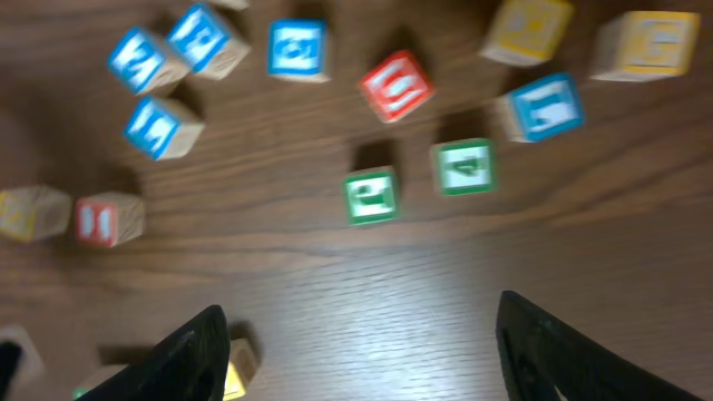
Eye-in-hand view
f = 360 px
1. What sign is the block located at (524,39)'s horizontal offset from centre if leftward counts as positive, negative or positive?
Negative
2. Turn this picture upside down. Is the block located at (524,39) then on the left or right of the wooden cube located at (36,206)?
Left
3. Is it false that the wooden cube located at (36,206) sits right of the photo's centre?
Yes
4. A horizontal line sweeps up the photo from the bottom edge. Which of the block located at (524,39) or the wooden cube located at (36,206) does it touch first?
The wooden cube
